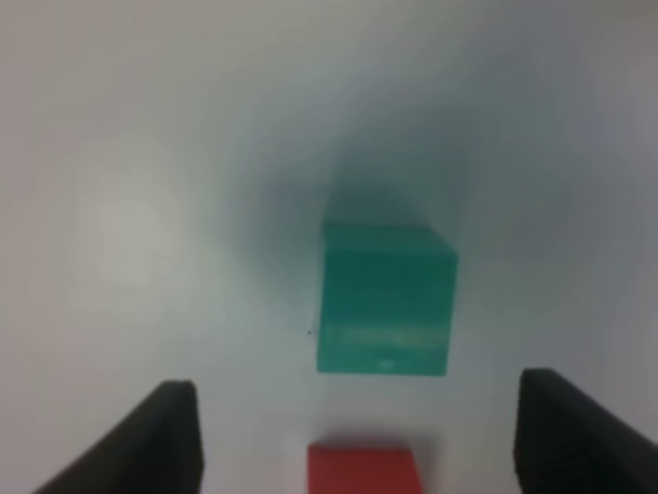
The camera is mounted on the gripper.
In camera coordinates, the spot at 535,226 has a depth of 9.2 in.
From the look of it, the spot at 154,19 is 8.4 in from the camera.
Between the spot at 538,456 and the spot at 138,359, the nearer to the camera turns out to be the spot at 538,456.
Measured point to point, the spot at 269,214 and the spot at 154,19 are 3.0 in apart.
In camera coordinates, the spot at 81,334 has a depth of 9.1 in.
The direct distance between the spot at 138,359 and the spot at 535,226 works out to 6.2 in.
